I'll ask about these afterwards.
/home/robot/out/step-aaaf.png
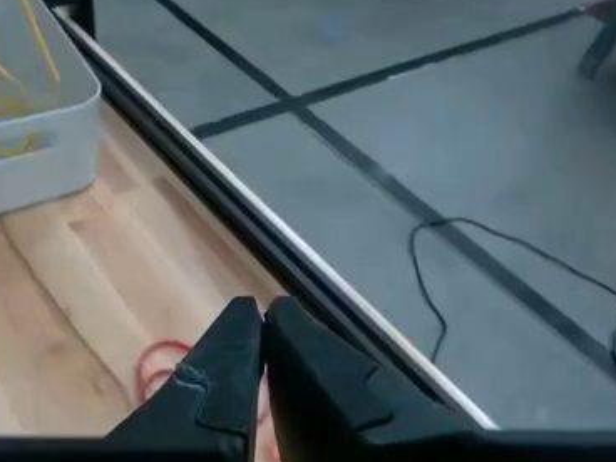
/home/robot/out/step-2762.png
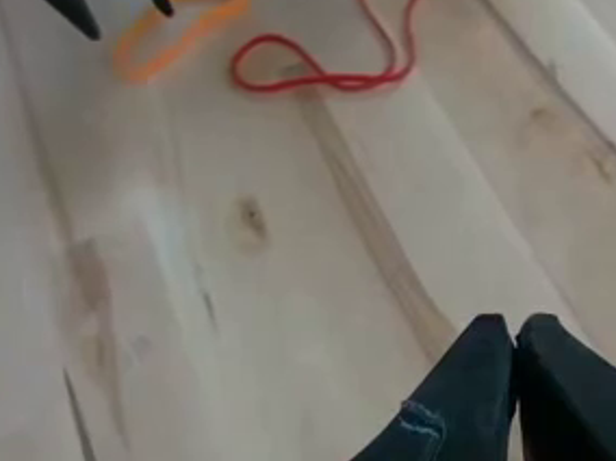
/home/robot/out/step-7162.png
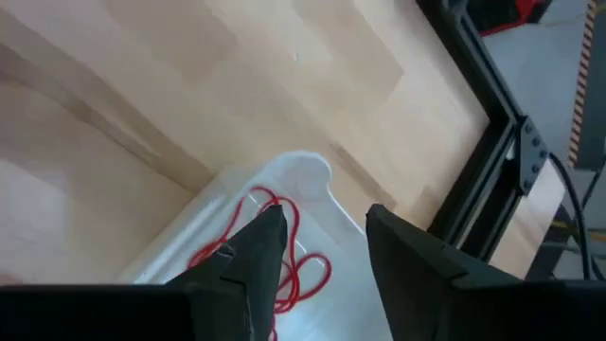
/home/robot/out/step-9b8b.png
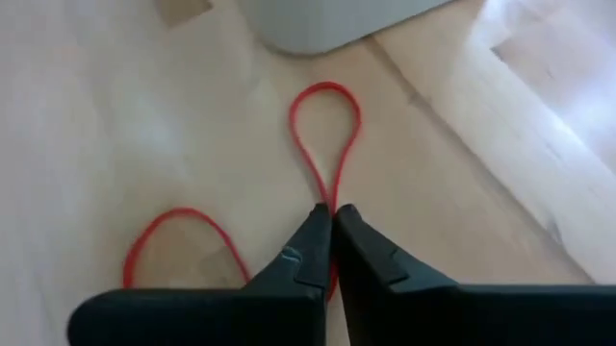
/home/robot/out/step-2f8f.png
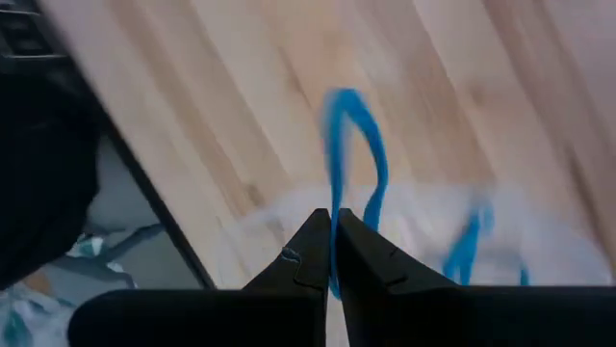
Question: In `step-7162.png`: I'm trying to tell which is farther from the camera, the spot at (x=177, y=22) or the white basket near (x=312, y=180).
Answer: That would be the white basket near (x=312, y=180).

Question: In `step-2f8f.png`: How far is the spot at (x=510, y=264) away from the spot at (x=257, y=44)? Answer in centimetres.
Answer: Looks like 24 cm.

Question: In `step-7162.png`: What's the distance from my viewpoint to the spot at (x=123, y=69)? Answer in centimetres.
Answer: Roughly 17 cm.

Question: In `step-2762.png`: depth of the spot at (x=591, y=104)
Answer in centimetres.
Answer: About 29 cm from the camera.

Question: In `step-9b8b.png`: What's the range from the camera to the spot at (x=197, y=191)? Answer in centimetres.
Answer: 10 cm or so.

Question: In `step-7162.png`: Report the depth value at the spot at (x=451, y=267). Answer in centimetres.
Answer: 6 cm from the camera.

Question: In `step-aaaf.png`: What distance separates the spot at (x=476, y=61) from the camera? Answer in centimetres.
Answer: The depth is 259 cm.

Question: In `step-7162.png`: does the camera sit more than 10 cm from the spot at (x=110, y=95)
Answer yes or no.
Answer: yes

